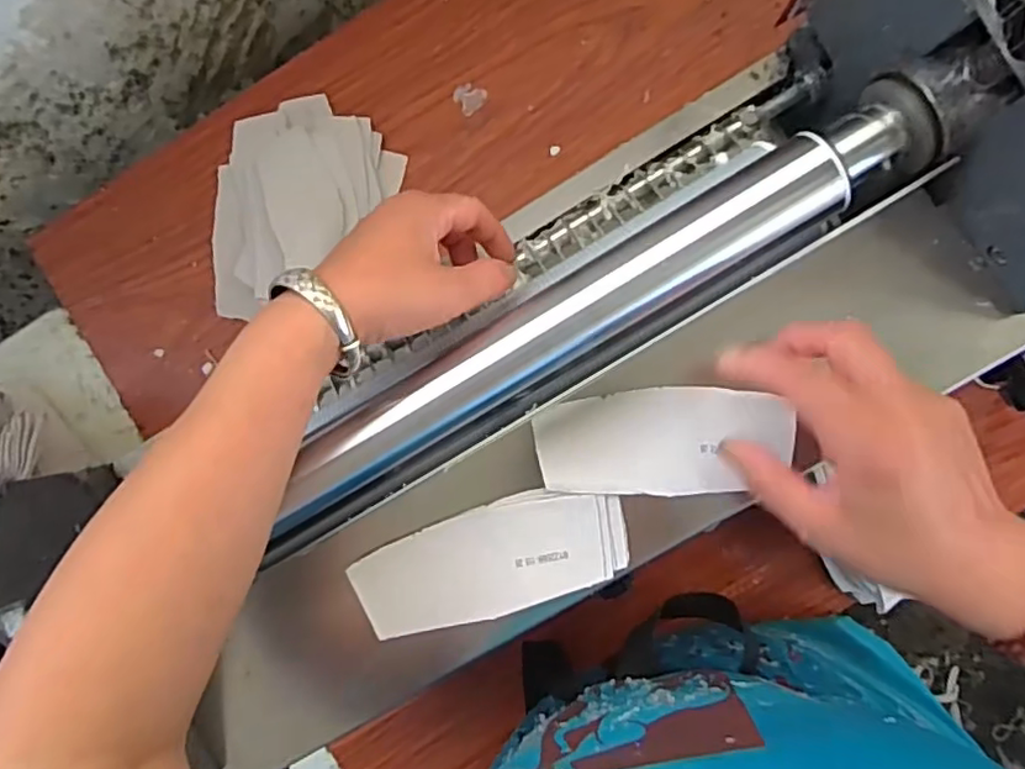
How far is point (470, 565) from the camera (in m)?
0.382
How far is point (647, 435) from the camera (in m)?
0.380
